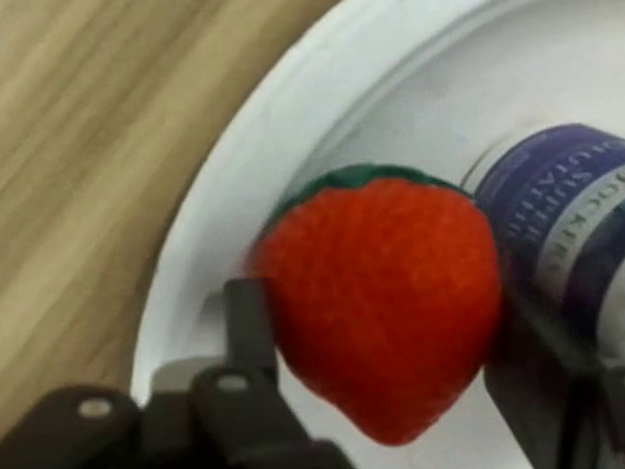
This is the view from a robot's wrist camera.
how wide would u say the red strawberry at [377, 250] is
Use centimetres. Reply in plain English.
A gripper closing on the red strawberry at [377, 250] needs an opening of about 4.4 centimetres.
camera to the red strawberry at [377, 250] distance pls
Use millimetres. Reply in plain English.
From the viewpoint of this photo, the red strawberry at [377, 250] is 152 millimetres away.
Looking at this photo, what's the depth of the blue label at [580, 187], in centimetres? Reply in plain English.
From where the picture was taken, the blue label at [580, 187] is about 16.6 centimetres away.
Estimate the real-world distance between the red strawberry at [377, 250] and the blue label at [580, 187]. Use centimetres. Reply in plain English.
Measured in 3D, the distance from the red strawberry at [377, 250] to the blue label at [580, 187] is 4.3 centimetres.
